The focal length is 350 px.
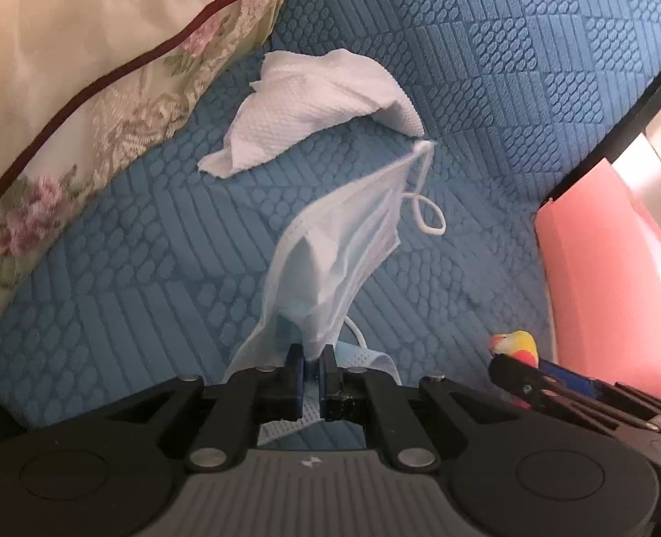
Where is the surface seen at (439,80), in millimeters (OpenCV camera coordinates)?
(110, -187, 306)

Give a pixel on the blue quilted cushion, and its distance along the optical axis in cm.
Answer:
[525, 92], 28.7 cm

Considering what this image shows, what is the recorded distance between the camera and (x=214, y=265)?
183mm

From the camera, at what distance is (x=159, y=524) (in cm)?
3.9

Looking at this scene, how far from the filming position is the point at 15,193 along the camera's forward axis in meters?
0.105

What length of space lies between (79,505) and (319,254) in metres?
0.099

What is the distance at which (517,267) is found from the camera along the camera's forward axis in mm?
302

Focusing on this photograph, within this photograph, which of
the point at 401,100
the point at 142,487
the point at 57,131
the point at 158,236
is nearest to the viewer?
the point at 142,487

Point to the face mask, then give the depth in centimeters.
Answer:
(341, 238), 12.3 centimeters

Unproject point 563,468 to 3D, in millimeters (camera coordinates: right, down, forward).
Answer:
(46, 39, 49)

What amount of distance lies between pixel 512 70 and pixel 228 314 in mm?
336

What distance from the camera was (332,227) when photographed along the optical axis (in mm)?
119

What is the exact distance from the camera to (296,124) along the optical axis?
0.759 ft

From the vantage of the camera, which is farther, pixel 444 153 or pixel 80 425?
pixel 444 153

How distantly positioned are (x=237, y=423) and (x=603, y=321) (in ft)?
1.021

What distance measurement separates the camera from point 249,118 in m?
0.218

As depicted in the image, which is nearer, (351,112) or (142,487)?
(142,487)

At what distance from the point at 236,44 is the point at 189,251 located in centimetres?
17.4

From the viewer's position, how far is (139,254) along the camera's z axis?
167mm
